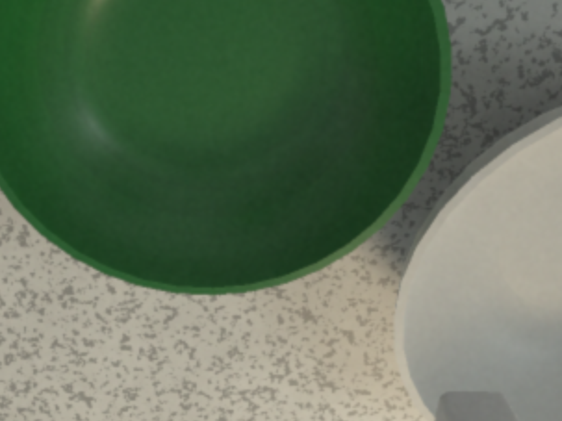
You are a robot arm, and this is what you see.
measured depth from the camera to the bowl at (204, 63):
21.9cm.
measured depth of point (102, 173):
22.6cm.
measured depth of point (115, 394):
29.6cm.
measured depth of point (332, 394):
30.3cm.
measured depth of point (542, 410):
28.3cm.
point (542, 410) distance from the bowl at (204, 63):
18.4cm.
